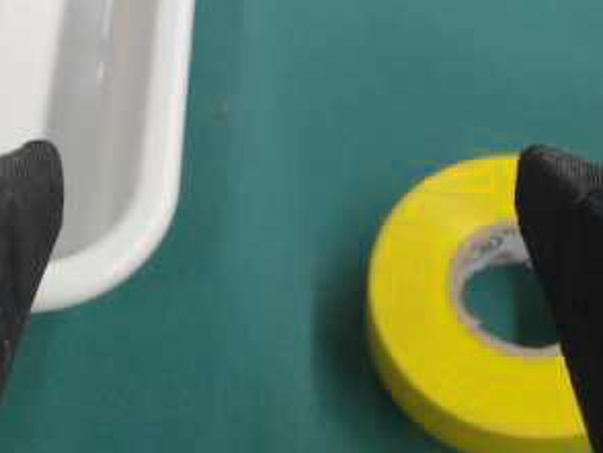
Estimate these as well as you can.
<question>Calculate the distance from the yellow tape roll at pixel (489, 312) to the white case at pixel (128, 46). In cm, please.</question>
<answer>12.1 centimetres</answer>
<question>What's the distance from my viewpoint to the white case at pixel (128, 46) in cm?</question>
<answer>35.6 centimetres</answer>
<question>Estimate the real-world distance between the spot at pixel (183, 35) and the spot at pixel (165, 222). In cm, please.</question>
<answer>5.2 centimetres</answer>
